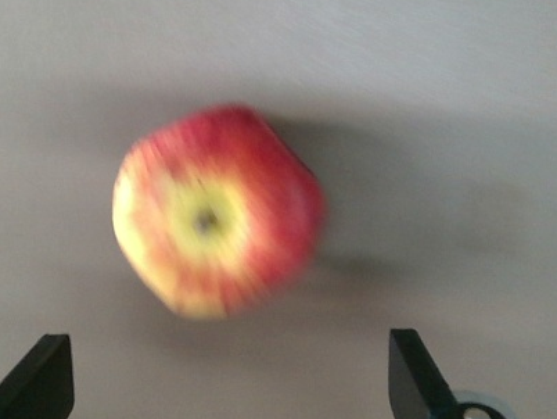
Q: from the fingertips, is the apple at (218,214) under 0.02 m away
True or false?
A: False
